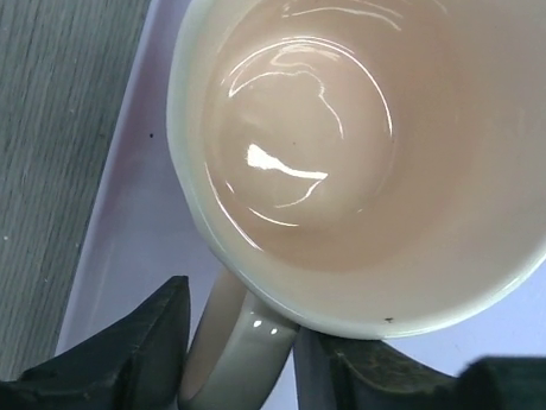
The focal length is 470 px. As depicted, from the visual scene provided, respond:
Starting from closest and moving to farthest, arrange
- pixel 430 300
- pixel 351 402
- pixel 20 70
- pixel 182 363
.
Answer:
1. pixel 351 402
2. pixel 430 300
3. pixel 182 363
4. pixel 20 70

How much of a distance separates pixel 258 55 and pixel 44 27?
80 millimetres

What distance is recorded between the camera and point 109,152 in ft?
0.548

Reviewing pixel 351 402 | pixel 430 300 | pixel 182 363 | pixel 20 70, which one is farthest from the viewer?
pixel 20 70

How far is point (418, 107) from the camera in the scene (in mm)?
131

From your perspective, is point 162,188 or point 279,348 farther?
point 162,188

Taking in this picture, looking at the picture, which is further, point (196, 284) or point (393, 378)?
point (196, 284)

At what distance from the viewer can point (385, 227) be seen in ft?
0.418

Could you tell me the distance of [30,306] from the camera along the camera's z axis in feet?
0.555

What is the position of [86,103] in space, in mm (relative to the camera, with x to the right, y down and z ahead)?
(-68, -36, 166)

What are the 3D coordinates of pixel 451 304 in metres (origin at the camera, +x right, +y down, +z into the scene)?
(0.037, 0.021, 0.097)

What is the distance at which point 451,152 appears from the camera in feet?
0.401

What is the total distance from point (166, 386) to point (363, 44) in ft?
0.346

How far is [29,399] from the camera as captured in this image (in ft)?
0.136

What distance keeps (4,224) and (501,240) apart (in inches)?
6.35

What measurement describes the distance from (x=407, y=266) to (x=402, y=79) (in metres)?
0.054

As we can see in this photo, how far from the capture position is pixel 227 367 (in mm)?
101

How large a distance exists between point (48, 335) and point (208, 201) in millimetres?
124

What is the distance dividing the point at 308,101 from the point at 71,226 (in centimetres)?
9.8

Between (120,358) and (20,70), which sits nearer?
(120,358)

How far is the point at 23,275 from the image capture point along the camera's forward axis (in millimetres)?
168

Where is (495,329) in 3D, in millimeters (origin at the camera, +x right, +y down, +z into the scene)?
(95, 54, 201)

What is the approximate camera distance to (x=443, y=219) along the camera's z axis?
117mm
